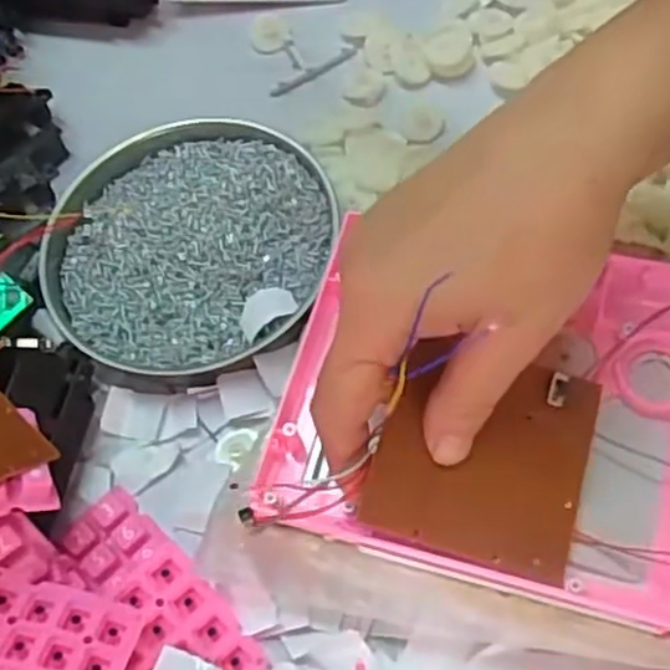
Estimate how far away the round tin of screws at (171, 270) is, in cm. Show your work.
Edges: (39, 251), (333, 249)
Actual span: about 14.0 cm
Span in pixels = sqrt((333 - 39)^2 + (251 - 249)^2) = 294 px
Focal length: about 830 px
Distance = focal length * actual span / span in pixels = 830 * 14.0 / 294 = 39.5 cm
